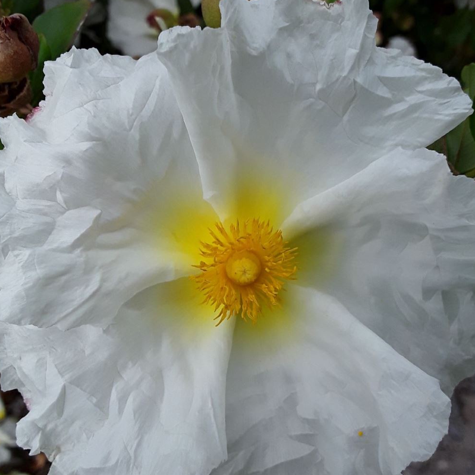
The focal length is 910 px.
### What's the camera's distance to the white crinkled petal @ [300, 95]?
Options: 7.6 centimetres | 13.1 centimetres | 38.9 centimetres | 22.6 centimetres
13.1 centimetres

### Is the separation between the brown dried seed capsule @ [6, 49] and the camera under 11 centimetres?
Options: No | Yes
No

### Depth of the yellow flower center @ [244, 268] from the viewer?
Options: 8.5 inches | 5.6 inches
5.6 inches

